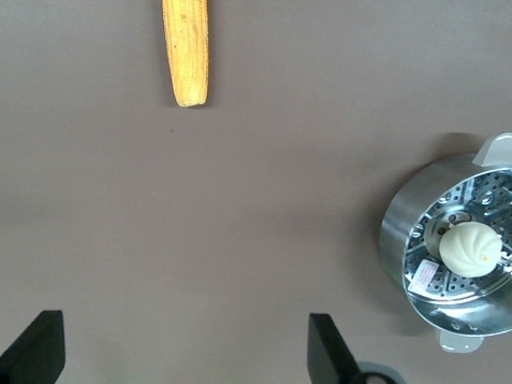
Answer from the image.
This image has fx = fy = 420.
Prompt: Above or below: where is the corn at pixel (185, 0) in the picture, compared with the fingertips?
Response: above

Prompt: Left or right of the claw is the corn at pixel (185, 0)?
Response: left

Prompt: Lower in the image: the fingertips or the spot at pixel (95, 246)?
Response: the fingertips

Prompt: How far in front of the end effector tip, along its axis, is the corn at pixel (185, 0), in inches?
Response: 12.8

